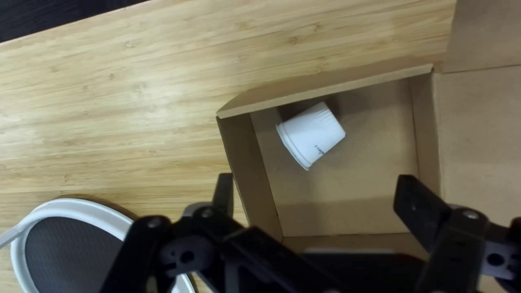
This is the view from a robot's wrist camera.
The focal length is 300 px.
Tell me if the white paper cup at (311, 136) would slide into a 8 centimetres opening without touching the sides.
Yes

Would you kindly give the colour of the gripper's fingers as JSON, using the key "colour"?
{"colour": "black"}

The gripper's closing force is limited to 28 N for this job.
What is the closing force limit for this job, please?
28 N

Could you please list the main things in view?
Cup, cardboard box, tabletop, round mesh object, gripper

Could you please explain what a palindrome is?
A palindrome is a word or phrase that reads the same forwards and backwards.

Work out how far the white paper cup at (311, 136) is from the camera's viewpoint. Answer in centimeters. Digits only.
24.6

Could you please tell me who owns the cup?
Can't tell from the photo.

